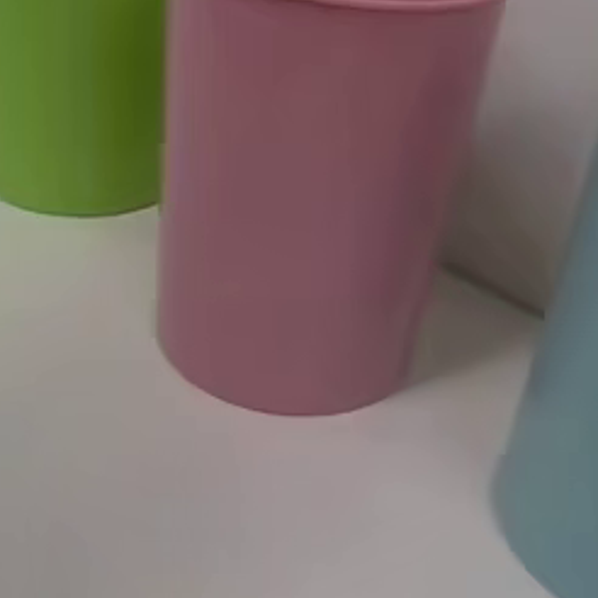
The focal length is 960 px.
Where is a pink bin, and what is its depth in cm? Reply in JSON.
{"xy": [319, 113], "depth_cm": 39.7}
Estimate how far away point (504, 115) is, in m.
0.570
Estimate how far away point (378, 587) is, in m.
0.413
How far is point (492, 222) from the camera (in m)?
0.604
